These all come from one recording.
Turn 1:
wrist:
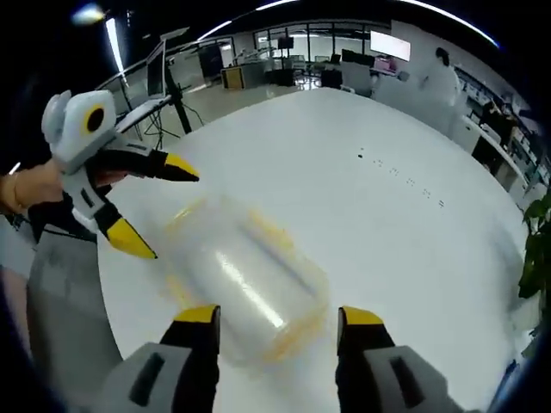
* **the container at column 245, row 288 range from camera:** 210 mm
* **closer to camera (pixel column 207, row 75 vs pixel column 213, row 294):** pixel column 213, row 294
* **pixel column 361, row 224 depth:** 251 mm
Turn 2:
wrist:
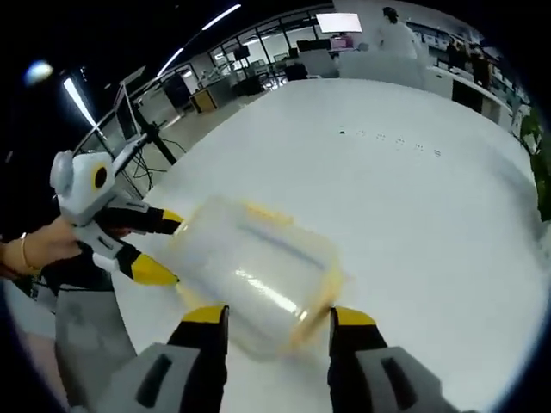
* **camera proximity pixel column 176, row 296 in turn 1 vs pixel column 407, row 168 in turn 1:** pixel column 176, row 296 in turn 1
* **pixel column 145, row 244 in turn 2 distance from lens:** 333 mm
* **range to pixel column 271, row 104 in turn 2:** 595 mm
